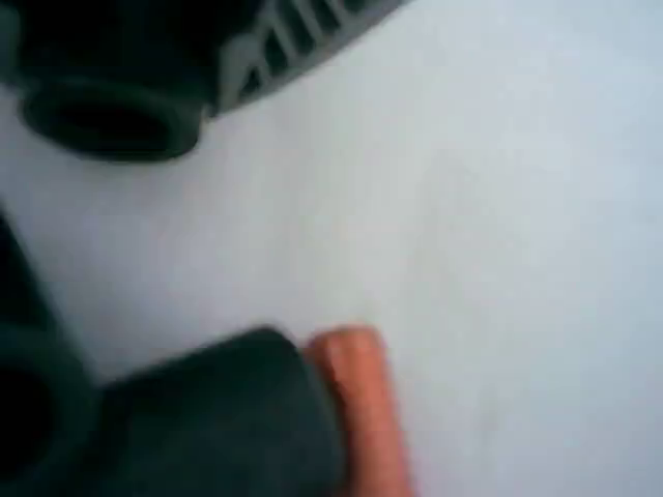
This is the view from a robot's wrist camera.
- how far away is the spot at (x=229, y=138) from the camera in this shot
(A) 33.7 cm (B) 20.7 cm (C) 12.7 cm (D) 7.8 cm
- (C)
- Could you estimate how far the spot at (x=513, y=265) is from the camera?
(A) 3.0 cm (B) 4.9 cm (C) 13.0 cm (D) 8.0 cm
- (C)
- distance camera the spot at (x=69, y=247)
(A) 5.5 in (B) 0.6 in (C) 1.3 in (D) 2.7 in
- (A)
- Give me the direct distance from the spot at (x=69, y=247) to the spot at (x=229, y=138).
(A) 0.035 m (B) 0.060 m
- (B)
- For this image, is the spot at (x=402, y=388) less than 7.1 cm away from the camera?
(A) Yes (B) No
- (B)
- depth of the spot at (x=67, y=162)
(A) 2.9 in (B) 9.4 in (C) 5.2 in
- (C)
